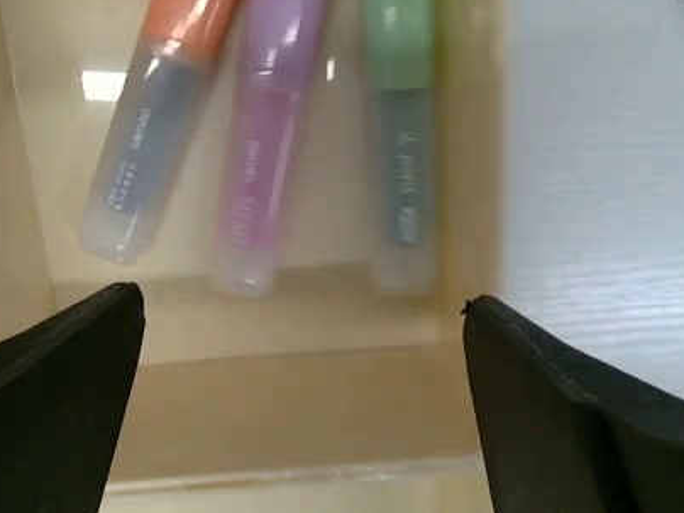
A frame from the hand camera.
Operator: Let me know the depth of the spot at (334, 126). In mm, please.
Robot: Roughly 228 mm.
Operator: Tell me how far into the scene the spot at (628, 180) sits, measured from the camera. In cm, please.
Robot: Roughly 24.6 cm.
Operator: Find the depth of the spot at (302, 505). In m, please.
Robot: Roughly 0.284 m.
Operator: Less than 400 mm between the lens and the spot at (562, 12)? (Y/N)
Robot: Y.
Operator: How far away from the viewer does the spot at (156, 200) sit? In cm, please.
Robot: Roughly 23.0 cm.
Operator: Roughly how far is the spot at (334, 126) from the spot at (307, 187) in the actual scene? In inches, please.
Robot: Roughly 0.9 in.
